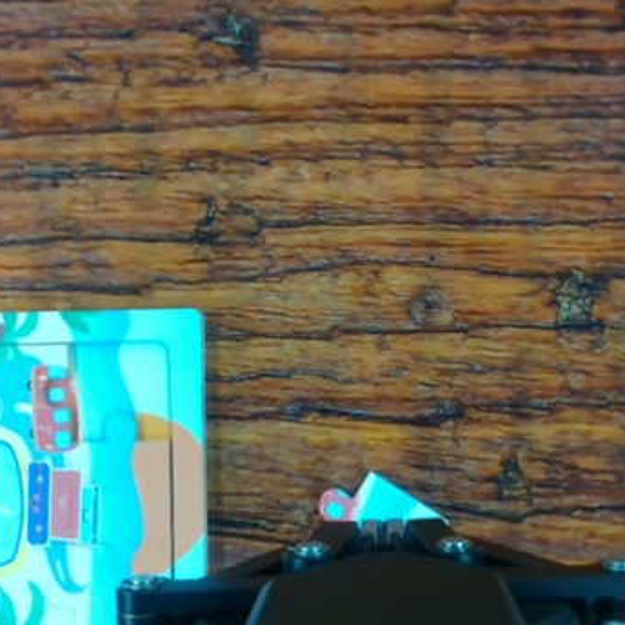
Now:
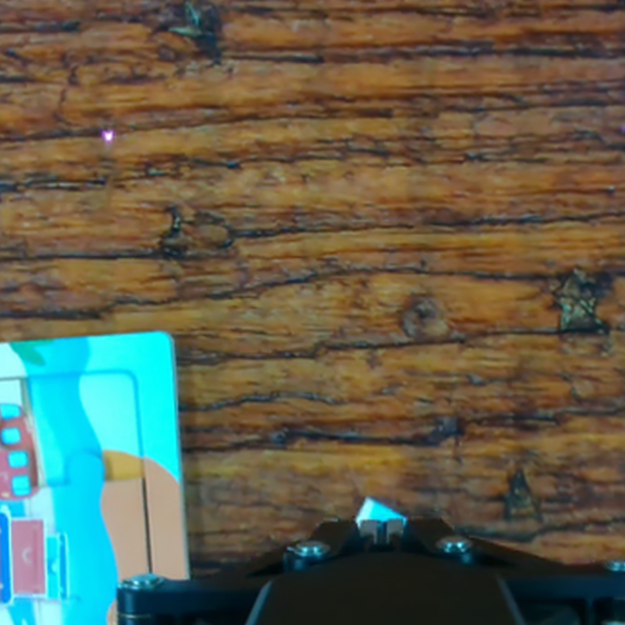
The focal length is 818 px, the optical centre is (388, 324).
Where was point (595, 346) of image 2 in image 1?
[589, 342]
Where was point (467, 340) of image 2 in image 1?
[470, 331]
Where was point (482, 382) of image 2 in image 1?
[482, 370]
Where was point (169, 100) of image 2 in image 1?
[210, 102]
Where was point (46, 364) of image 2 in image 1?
[90, 332]
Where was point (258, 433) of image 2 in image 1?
[275, 405]
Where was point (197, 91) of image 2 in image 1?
[234, 95]
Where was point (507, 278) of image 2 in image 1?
[510, 275]
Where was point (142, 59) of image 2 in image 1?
[187, 64]
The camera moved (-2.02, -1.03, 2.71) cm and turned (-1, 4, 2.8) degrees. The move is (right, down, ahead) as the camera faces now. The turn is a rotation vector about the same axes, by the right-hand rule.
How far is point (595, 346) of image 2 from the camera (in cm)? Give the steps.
Same point in image 1: (589, 342)
Lens distortion: small
With the camera's turn undone = (589, 342) rotated by (1, -4, -2.8) degrees = (530, 319)
Parallax in x = 530 − 595 = -65 px
Pixels from centre = 530 − 388 = 142 px
Depth = (focal length × move right − pixels from centre × move ahead) / parallax = (818 × (-2.02) − 142 × 2.71) / (-65) = (-1652.36 − 384.82) / (-65) = -2037.18 / (-65) = 31.3 cm
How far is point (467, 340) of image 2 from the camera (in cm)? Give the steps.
Same point in image 1: (470, 331)
Lens distortion: small
With the camera's turn undone = (470, 331) rotated by (1, -4, -2.8) degrees = (413, 314)
Parallax in x = 413 − 467 = -54 px
Pixels from centre = 413 − 388 = 25 px
Depth = (focal length × move right − pixels from centre × move ahead) / parallax = (818 × (-2.02) − 25 × 2.71) / (-54) = (-1652.36 − 67.75) / (-54) = -1720.11 / (-54) = 31.9 cm
